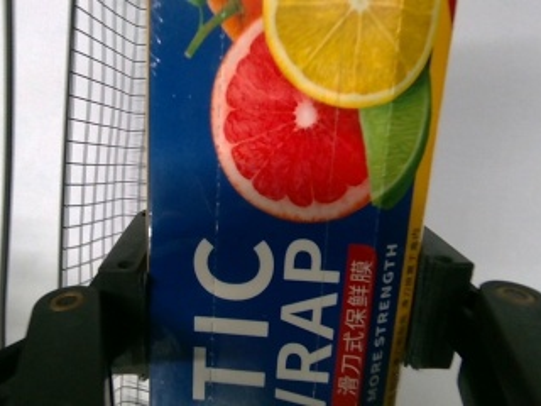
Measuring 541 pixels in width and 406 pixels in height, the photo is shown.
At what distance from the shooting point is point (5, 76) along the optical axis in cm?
30.0

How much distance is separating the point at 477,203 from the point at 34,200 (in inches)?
13.19

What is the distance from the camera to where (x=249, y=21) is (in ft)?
0.199

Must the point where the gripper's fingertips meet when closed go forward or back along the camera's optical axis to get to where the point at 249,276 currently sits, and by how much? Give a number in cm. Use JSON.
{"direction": "back", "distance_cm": 4.3}

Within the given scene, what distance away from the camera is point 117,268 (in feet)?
0.232

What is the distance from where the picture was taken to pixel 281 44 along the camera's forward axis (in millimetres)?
61

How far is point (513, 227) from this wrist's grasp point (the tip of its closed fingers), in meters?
0.184

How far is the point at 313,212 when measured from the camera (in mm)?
67

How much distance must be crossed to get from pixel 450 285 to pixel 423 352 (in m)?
0.016

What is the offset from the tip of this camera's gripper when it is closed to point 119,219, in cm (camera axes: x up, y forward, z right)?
(-0.6, 17.2, -12.0)

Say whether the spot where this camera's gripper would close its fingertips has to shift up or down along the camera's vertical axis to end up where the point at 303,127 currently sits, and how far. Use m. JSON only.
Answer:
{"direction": "up", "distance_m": 0.019}

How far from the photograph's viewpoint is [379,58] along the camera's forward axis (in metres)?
0.061

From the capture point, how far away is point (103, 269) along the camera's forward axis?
2.75 inches

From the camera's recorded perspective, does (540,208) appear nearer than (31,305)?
Yes

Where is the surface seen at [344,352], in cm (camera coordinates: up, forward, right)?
(-2.9, 7.3, 1.4)

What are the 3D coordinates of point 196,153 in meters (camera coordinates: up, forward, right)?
(0.009, 0.065, -0.013)

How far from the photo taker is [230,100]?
0.063 metres

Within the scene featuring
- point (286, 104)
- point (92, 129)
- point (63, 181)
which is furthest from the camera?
point (92, 129)

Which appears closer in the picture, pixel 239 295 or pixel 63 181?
pixel 239 295

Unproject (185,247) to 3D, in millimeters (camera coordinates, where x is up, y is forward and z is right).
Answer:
(-9, 69, -16)

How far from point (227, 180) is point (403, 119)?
0.032 m

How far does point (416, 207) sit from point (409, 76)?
0.074ft

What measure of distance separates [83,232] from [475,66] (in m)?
0.302

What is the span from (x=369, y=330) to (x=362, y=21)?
55 mm

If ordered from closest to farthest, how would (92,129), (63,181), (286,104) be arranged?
(286,104) < (63,181) < (92,129)

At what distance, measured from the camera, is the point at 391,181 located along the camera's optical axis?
66 mm

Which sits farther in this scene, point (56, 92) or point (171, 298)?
point (56, 92)
